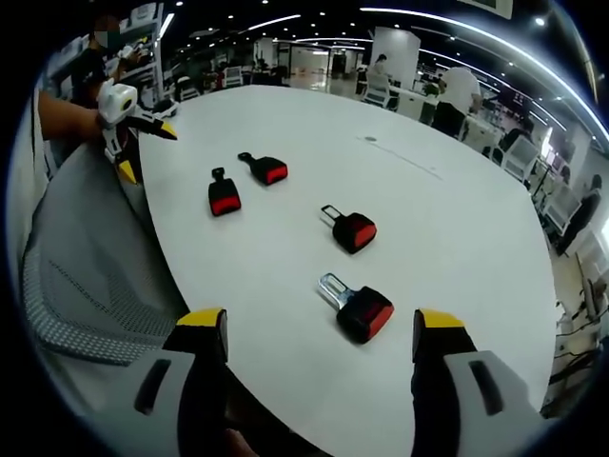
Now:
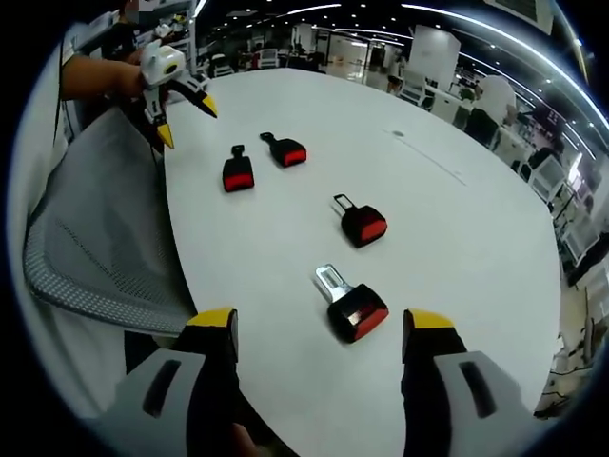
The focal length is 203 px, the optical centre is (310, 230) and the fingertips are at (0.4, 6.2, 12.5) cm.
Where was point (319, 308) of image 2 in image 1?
[328, 317]
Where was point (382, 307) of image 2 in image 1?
[387, 304]
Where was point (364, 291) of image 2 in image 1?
[369, 293]
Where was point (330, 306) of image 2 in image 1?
[338, 312]
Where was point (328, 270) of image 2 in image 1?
[330, 279]
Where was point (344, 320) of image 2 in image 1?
[354, 323]
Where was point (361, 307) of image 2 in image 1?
[368, 309]
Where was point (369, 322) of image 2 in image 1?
[378, 321]
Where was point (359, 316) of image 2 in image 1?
[368, 317]
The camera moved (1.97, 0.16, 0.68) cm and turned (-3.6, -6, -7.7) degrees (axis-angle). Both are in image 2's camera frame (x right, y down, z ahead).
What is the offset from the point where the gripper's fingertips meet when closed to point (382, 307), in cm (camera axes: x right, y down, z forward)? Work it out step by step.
In image 1: (387, 304)
Lens distortion: small
Without the rotation = (387, 304) rotated by (3.6, 6, 7.7) degrees = (400, 304)
Shift in x = 400 - 382 = 18 px
Pixels from centre = 400 - 310 = 90 px
Depth = (focal length * move right - pixels from centre * move ahead) / shift = (203 * 1.97 - 90 * 0.68) / 18 = (399.91 - 61.2) / 18 = 338.71 / 18 = 18.8 cm
Right of the camera ≈ 7.3 cm
Down from the camera ≈ 7.9 cm
Offset = (right, down, depth) - fingertips = (7.3, 7.9, 18.8) - (0.4, 6.2, 12.5) = (6.9, 1.7, 6.3) cm
If I closed now, would that point be between the fingertips? no
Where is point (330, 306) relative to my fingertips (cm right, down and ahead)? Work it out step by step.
In image 1: (338, 312)
Lens distortion: small
Without the rotation = (338, 312) rotated by (3.6, 6, 7.7) degrees = (349, 303)
Shift in x = 349 - 330 = 19 px
Pixels from centre = 349 - 310 = 39 px
Depth = (focal length * move right - pixels from centre * move ahead) / shift = (203 * 1.97 - 39 * 0.68) / 19 = (399.91 - 26.52) / 19 = 373.39 / 19 = 19.7 cm
Right of the camera ≈ 2.1 cm
Down from the camera ≈ 7.8 cm
Offset = (right, down, depth) - fingertips = (2.1, 7.8, 19.7) - (0.4, 6.2, 12.5) = (1.7, 1.6, 7.2) cm
If I closed now, would that point be between the fingertips? no
